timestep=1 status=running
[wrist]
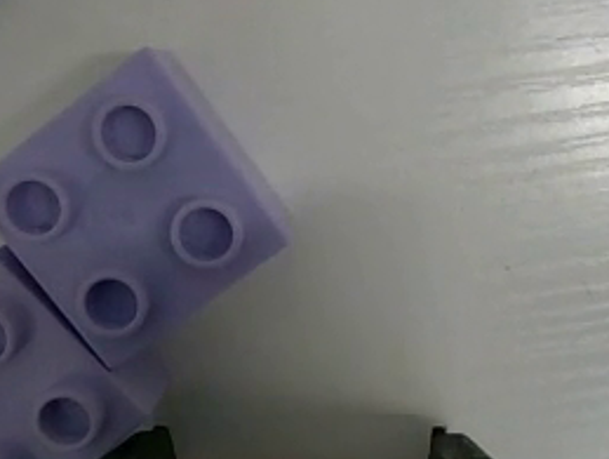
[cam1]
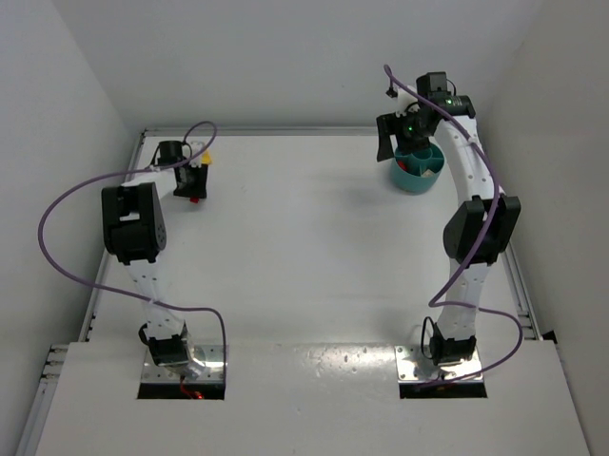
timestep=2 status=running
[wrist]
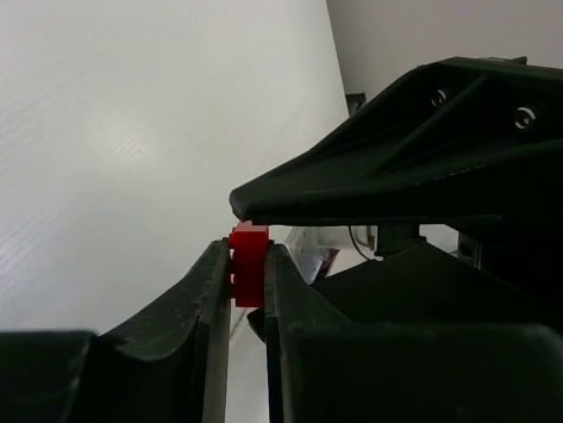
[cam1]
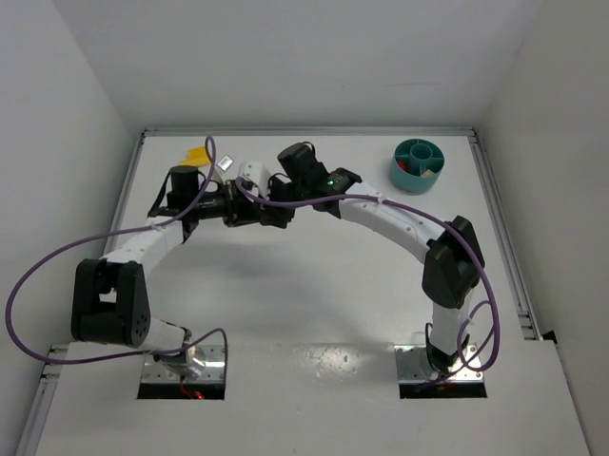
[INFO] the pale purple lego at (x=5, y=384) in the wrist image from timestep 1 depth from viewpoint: 12.9 cm
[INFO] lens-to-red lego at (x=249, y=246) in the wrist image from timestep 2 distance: 13.7 cm
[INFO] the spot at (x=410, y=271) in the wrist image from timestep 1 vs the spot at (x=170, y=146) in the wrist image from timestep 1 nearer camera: the spot at (x=170, y=146) in the wrist image from timestep 1
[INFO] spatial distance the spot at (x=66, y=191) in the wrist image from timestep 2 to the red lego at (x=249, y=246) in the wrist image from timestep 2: 20.6 cm
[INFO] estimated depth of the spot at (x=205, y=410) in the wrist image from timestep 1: 14.8 cm
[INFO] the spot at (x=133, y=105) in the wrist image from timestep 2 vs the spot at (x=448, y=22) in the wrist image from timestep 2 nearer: the spot at (x=133, y=105) in the wrist image from timestep 2
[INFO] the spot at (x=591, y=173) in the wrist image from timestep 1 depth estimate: 14.1 cm
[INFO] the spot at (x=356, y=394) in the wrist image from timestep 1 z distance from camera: 14.7 cm
